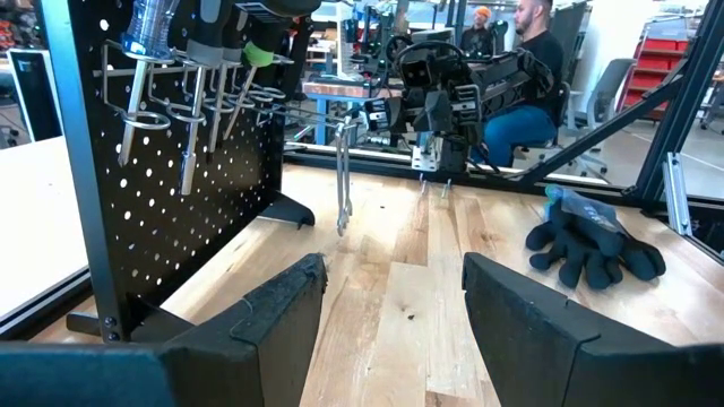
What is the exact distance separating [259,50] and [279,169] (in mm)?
231

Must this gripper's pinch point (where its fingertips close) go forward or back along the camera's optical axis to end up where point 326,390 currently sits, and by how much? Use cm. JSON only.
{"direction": "forward", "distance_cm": 16.1}

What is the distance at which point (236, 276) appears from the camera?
391mm

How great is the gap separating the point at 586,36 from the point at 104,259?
5.241 metres

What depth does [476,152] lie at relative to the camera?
76.4cm

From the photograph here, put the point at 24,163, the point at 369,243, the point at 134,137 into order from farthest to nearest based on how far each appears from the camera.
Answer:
the point at 24,163, the point at 369,243, the point at 134,137

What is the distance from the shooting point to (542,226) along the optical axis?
52.7 centimetres

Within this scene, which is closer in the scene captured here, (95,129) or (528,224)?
(95,129)

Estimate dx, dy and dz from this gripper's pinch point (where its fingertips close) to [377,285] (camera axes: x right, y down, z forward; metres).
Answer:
(0.004, 0.067, 0.289)

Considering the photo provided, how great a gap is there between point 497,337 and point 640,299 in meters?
0.439

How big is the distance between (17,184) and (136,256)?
46.7 cm

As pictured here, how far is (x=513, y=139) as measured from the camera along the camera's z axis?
85.80 inches

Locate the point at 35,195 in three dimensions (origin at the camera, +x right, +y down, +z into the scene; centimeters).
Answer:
(-48.4, -1.7, 53.3)

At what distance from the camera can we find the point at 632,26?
13.536 ft

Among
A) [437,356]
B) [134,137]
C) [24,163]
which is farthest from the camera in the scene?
[24,163]

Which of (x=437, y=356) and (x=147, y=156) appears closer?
(x=147, y=156)

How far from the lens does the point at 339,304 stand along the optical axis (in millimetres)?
363

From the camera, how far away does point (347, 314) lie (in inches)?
13.77

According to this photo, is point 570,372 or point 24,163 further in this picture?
point 24,163

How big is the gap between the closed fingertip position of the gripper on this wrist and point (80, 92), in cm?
20.0

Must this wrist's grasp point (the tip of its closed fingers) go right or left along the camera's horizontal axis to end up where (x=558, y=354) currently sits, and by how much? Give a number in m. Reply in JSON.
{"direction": "right", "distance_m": 0.024}

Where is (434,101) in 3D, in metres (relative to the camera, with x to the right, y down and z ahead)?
(0.101, -0.150, 0.522)

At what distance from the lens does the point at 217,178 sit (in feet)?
1.247

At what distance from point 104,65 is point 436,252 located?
386mm

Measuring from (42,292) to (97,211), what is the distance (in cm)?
19.0

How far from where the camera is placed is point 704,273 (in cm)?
47.7

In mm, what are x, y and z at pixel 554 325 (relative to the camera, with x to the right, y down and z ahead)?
(34, 21, 65)
